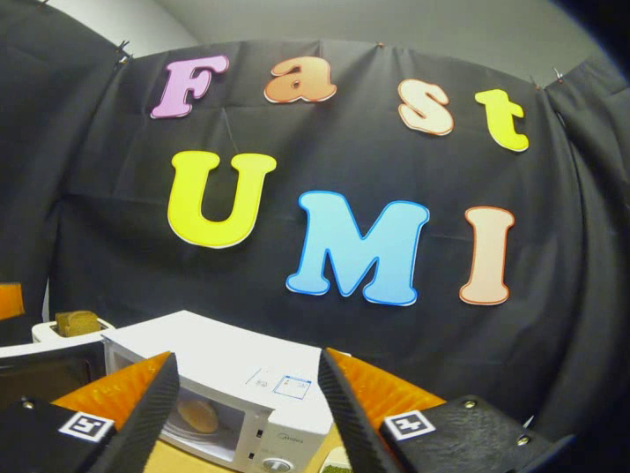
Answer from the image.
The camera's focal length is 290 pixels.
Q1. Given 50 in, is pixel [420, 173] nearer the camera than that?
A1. yes

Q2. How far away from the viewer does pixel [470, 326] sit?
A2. about 62.5 cm

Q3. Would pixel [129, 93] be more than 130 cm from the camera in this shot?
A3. no

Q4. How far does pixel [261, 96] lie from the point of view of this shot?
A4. about 77.7 cm

